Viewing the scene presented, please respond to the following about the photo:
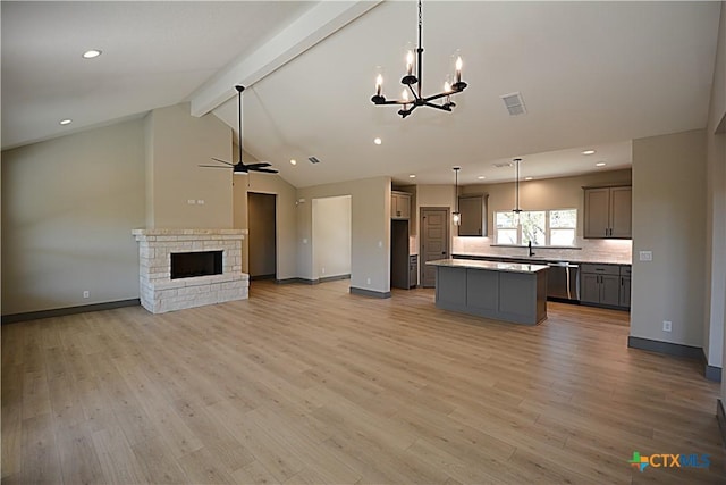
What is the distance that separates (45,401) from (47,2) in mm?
3179

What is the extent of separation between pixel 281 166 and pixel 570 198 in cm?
682

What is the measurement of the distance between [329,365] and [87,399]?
2.25 metres

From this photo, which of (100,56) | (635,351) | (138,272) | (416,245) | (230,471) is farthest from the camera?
(416,245)

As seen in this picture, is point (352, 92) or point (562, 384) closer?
point (562, 384)

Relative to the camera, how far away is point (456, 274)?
6551mm

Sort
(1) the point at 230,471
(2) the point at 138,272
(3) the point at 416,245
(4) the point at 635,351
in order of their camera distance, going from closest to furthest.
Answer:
1. (1) the point at 230,471
2. (4) the point at 635,351
3. (2) the point at 138,272
4. (3) the point at 416,245

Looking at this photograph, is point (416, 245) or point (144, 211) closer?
point (144, 211)

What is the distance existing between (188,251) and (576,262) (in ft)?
25.8

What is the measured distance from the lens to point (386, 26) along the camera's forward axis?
3885mm

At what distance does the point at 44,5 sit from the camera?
2.25 m

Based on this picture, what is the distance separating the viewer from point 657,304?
437 cm

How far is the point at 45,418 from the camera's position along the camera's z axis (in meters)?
2.86

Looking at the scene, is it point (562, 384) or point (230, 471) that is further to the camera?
point (562, 384)

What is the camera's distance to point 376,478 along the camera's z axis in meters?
2.17

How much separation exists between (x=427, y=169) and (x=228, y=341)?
476cm

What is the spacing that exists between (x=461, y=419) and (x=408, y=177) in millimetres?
6098

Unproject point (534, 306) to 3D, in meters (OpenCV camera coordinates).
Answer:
(2.73, 1.01, 5.61)

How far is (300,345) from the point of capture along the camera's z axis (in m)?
4.64

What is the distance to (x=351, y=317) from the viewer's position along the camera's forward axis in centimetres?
612

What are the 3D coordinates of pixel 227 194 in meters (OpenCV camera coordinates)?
(-2.96, -1.04, 7.70)

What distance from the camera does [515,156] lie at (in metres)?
5.71

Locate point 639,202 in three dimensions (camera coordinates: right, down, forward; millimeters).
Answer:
(3496, -502, 4465)
